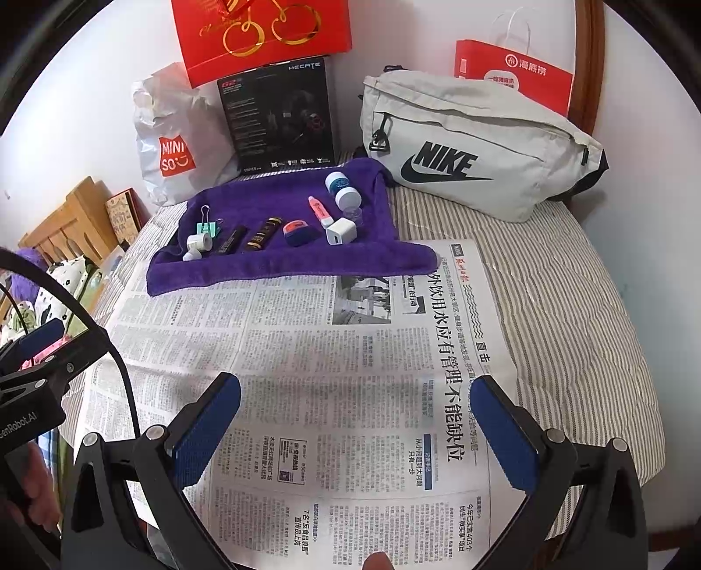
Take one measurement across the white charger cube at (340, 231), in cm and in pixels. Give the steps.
Actual size ~ 3.7 cm
Edges: (326, 233), (356, 229)
Size in pixels = sqrt((356 - 326)**2 + (233 - 229)**2) = 30 px
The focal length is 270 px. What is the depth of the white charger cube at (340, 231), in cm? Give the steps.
Distance = focal length * actual size / size in pixels = 270 * 3.7 / 30 = 33.3 cm
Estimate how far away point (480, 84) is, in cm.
28.7
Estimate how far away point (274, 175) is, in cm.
42.0
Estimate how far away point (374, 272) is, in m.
0.30
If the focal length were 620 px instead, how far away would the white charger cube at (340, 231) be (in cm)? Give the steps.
Distance = focal length * actual size / size in pixels = 620 * 3.7 / 30 = 76.5 cm
